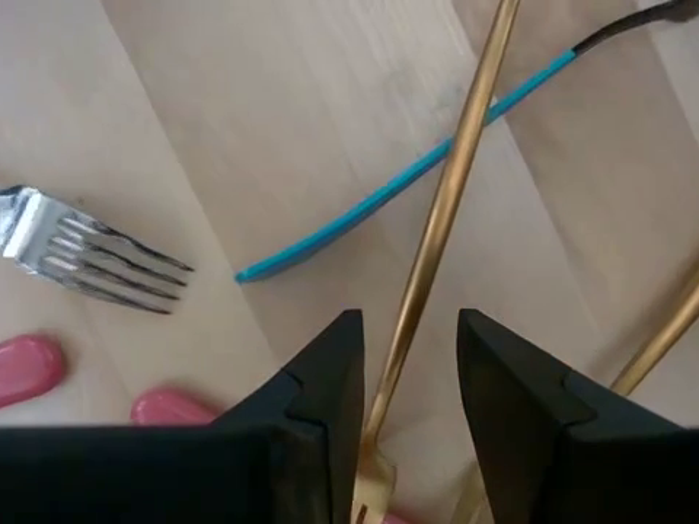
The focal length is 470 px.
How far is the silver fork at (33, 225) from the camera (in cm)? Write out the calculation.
Physical span ≈ 2.0 cm
Edge pixels: (15, 261), (48, 196)
Span in pixels = √((48 - 15)² + (261 - 196)²) = 73 px
Distance from the camera = focal length · physical span / span in pixels = 470 · 2.0 / 73 = 12.9 cm
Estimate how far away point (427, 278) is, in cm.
13.9
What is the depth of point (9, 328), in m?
0.15
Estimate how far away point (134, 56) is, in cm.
13.9
